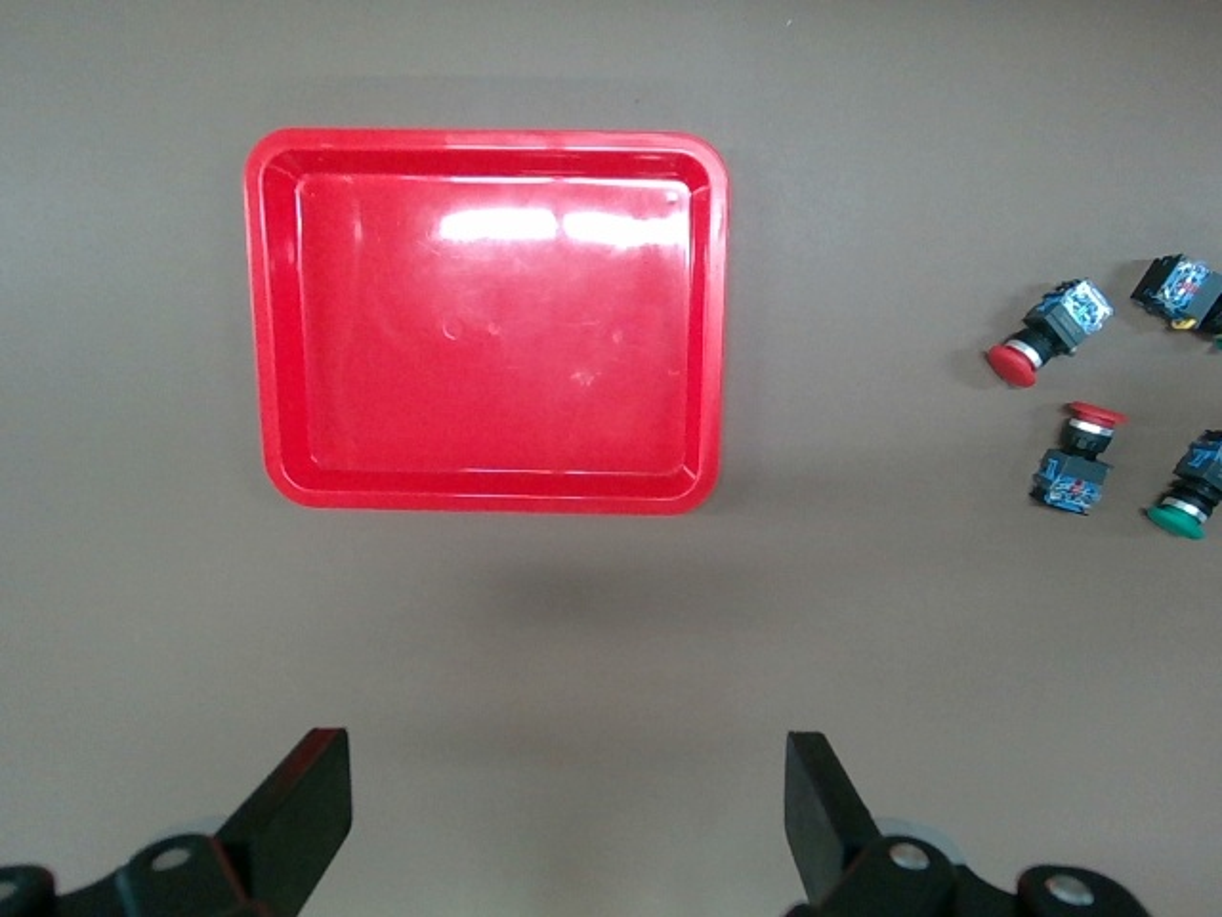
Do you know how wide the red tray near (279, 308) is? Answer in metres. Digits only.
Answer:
0.332
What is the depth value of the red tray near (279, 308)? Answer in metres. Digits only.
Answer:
0.527
